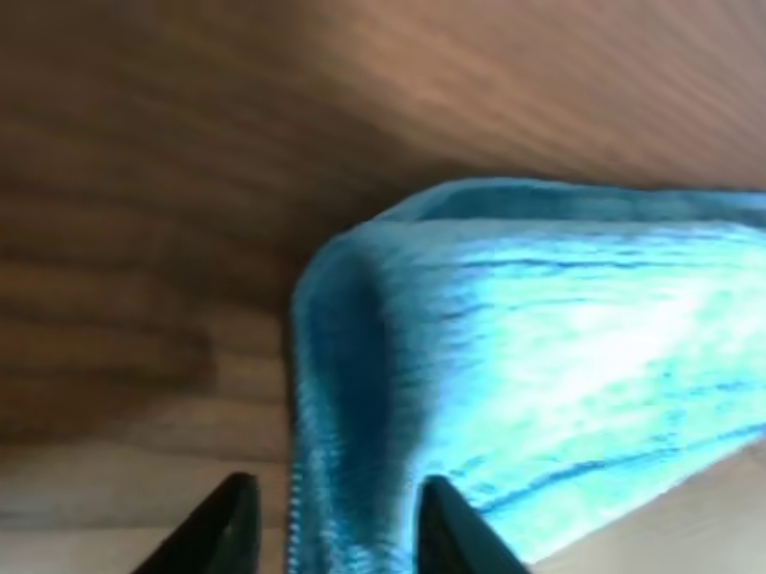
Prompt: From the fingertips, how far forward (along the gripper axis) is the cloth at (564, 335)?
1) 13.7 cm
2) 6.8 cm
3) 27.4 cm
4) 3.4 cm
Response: 2

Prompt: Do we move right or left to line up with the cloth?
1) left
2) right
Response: 2

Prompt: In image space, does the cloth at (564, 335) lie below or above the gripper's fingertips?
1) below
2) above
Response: 2

